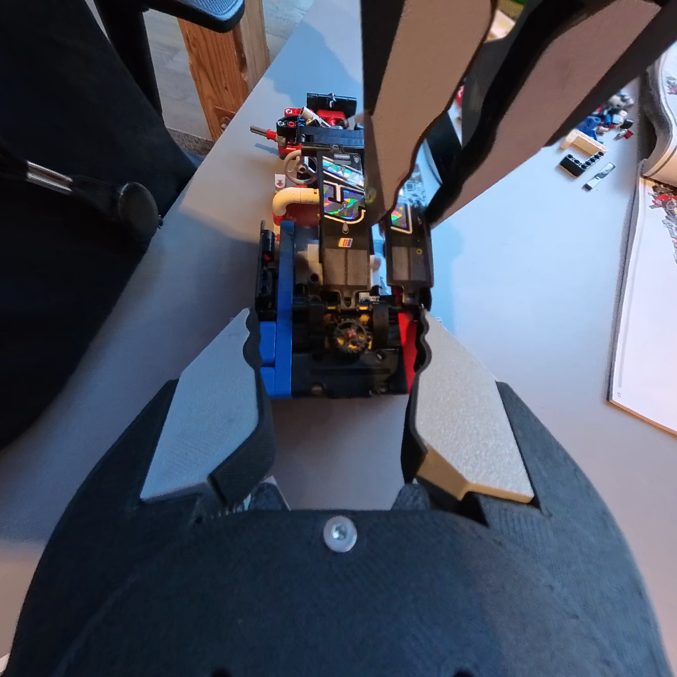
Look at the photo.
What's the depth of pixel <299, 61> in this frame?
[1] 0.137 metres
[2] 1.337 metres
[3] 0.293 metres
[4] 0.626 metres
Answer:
3
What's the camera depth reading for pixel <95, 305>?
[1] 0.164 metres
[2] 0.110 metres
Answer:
1
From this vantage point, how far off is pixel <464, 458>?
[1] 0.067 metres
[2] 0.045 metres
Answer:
1
